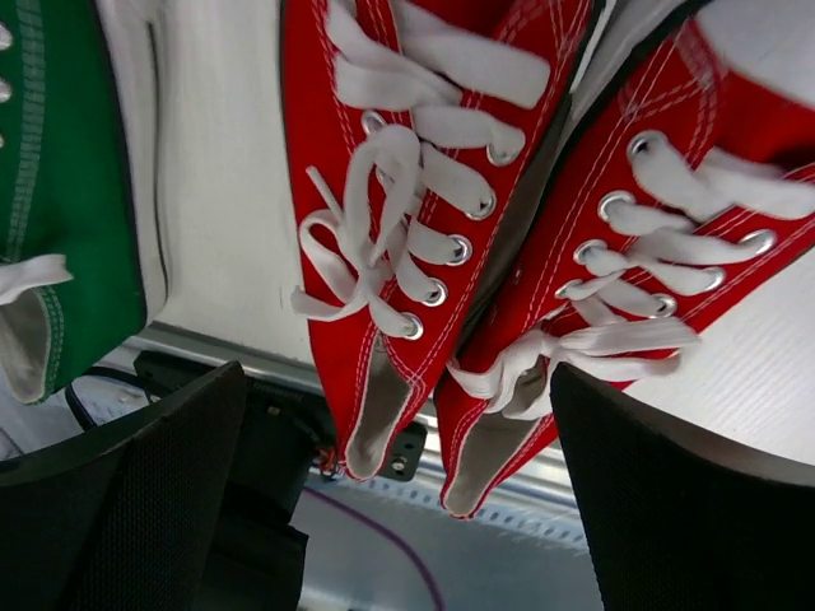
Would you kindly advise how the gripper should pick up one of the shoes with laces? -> Please grip the shoe gently by its sides and keep the fingers clear of the loose laces so they don't snag.
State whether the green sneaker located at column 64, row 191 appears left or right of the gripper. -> left
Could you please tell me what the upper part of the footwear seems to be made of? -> It seems to be made of a canvas-like fabric with visible stitching.
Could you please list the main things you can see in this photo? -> I can see red shoes and part of a green shoe, all with white laces, on a pale surface, along with dark gripper fingers, a metal rail and some cables.
